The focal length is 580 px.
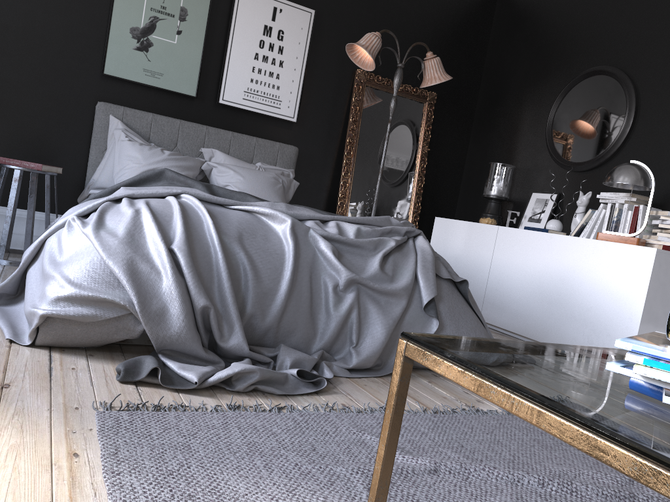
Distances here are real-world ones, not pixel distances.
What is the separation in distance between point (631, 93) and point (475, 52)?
6.86 feet

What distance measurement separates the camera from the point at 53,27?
4.59 meters

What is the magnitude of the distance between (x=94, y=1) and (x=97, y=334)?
350 centimetres

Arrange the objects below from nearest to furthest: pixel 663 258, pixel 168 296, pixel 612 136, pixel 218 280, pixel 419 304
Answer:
1. pixel 168 296
2. pixel 218 280
3. pixel 419 304
4. pixel 663 258
5. pixel 612 136

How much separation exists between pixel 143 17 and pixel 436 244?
10.9 ft

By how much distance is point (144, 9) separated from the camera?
190 inches

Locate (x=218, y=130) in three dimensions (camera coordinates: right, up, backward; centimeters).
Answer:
(-103, 117, -513)

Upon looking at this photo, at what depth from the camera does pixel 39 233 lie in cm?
475

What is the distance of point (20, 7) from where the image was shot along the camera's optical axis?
14.7 feet

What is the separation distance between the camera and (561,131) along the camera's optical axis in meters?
5.34

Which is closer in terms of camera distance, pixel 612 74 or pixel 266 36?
pixel 612 74

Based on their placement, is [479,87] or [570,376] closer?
[570,376]

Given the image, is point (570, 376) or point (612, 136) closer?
point (570, 376)

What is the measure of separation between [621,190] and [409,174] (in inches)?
83.2

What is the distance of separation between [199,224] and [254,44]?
3152 millimetres

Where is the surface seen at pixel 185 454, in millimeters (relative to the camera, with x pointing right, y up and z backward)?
(-417, -536, -1616)

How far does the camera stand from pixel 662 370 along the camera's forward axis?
697 mm

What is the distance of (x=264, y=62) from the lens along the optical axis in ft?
17.4

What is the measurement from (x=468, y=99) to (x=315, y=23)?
196cm

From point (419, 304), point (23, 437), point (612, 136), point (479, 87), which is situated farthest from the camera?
point (479, 87)

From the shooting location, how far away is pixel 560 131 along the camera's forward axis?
534cm

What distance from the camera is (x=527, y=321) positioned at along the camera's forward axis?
4607 millimetres

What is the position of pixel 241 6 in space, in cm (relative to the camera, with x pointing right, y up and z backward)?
(-83, 228, -515)
